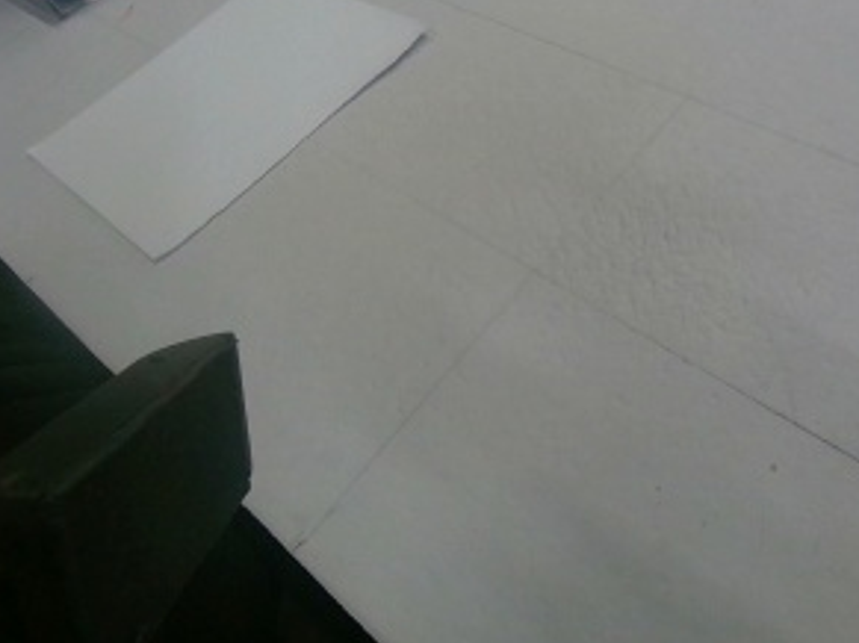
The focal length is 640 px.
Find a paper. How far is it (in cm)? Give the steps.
Location: (190, 131)
Opposite edges: (93, 205), (362, 3)
Apparent size = sqrt((362 - 93)^2 + (205 - 3)^2) = 336 px
Physical size: about 14.3 cm
Depth = focal length * physical size / apparent size = 640 * 14.3 / 336 = 27.2 cm
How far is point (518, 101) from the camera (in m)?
0.245
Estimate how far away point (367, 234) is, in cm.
22.2
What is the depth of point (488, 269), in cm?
20.8
